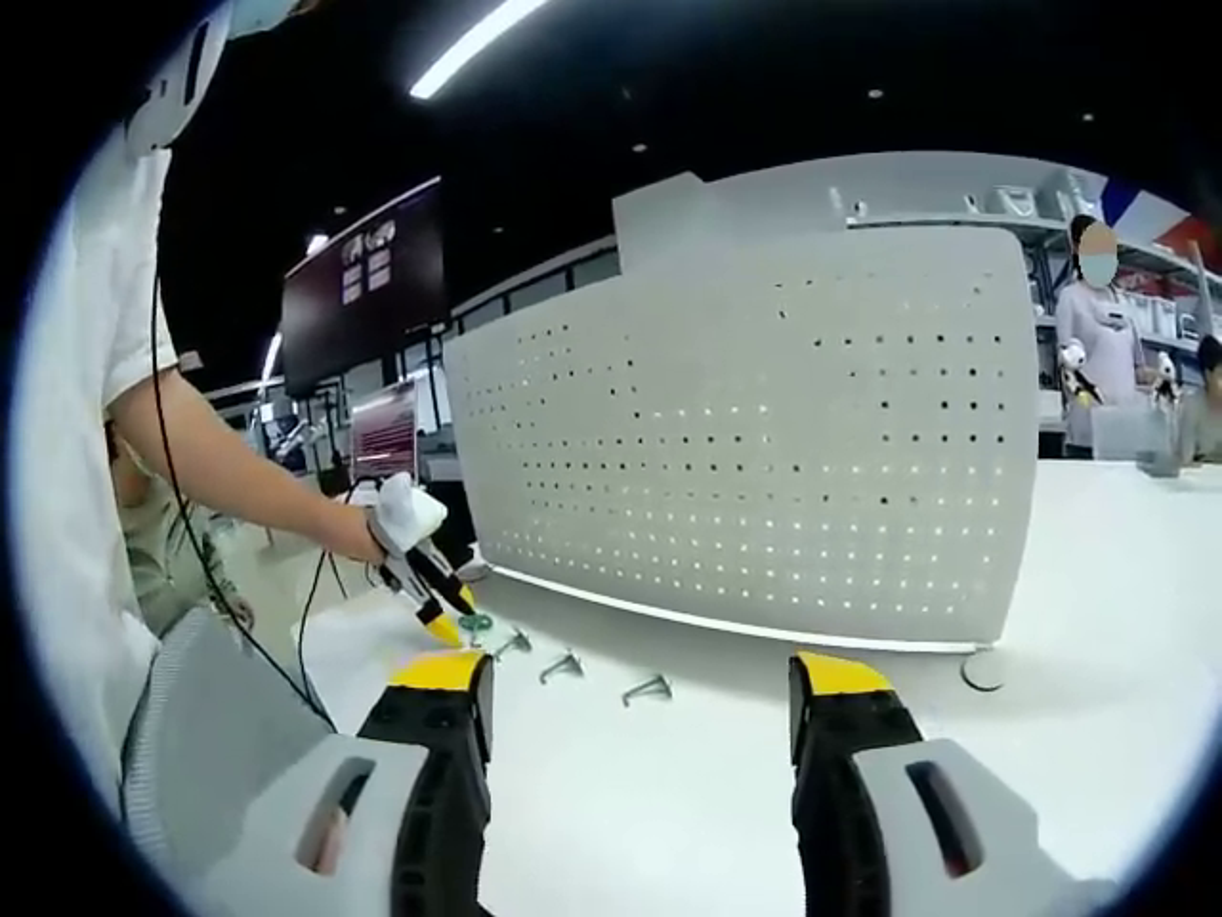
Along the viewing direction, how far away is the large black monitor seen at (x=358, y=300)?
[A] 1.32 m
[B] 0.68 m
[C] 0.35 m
B
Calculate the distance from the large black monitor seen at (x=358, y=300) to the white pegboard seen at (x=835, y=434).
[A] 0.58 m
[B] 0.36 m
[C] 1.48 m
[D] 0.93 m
D
